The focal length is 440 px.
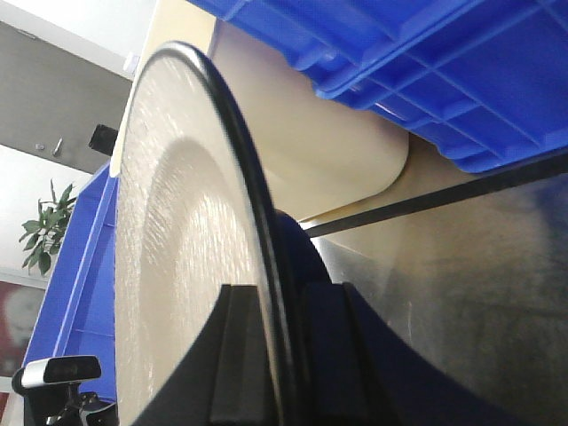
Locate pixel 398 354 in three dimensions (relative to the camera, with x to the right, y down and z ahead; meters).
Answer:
(0.021, 0.028, 0.080)

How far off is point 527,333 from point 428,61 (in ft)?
0.601

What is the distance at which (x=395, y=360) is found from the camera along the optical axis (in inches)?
3.07

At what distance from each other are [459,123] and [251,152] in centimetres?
23.6

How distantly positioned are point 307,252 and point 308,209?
1.164 feet

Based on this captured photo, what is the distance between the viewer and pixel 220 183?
0.163 meters

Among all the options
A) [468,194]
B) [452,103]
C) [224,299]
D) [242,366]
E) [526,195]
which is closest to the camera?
[242,366]

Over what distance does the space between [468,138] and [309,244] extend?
204mm

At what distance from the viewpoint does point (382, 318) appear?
0.380 m

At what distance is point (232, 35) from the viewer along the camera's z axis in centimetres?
30.3

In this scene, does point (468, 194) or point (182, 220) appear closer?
point (182, 220)

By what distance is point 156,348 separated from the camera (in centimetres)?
22.1

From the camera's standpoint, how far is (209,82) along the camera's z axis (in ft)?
0.365

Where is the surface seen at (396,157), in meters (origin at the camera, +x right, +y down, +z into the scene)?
(0.105, -0.039, 0.415)

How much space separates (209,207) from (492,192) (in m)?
0.253

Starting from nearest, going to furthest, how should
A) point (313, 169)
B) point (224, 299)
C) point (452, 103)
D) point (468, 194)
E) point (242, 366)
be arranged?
point (242, 366) → point (224, 299) → point (452, 103) → point (468, 194) → point (313, 169)

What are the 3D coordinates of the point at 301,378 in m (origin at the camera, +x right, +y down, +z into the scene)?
(0.003, 0.031, 0.075)

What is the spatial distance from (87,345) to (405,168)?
549 millimetres

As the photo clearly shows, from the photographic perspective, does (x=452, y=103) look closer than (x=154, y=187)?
No

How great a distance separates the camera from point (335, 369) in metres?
0.080

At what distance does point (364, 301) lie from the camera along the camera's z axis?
100 millimetres

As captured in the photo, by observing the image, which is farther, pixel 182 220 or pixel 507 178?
pixel 507 178

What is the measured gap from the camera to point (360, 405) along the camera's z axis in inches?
2.84
